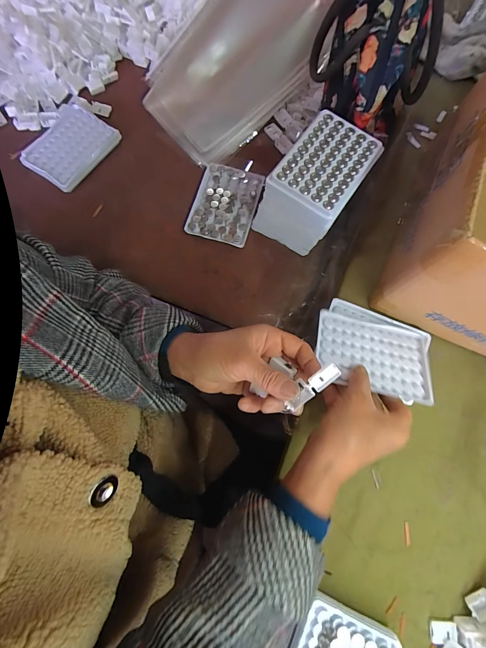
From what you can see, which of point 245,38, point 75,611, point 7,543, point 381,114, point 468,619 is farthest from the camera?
point 245,38

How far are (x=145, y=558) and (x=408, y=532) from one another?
288 millimetres

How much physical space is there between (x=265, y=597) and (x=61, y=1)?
0.827 m

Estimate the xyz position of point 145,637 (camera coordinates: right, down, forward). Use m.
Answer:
(-0.074, 0.240, 0.234)

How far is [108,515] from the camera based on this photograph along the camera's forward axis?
228 millimetres

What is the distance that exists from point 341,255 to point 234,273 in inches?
6.24

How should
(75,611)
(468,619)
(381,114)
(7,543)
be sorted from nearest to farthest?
(7,543) < (75,611) < (468,619) < (381,114)

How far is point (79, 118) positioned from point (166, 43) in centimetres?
20.2

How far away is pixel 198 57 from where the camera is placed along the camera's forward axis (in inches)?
19.65

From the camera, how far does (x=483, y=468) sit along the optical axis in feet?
1.163

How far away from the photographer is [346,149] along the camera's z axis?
36.7cm

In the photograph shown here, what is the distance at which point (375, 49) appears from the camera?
1.110 feet

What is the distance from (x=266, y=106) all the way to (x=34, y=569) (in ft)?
2.018

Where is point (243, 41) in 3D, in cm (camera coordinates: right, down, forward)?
(0.0, -43.7, 47.6)

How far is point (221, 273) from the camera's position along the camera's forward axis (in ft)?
1.465

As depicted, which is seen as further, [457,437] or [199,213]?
[199,213]

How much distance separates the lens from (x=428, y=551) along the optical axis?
13.26 inches

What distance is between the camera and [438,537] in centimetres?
34.1

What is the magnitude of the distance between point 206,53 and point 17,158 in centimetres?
34.7

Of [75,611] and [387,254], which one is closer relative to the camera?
[75,611]

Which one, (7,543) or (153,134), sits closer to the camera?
(7,543)

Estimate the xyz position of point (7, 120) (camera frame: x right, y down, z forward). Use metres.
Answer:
(-0.386, -0.333, 0.505)

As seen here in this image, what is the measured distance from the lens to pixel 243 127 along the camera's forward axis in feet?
1.623
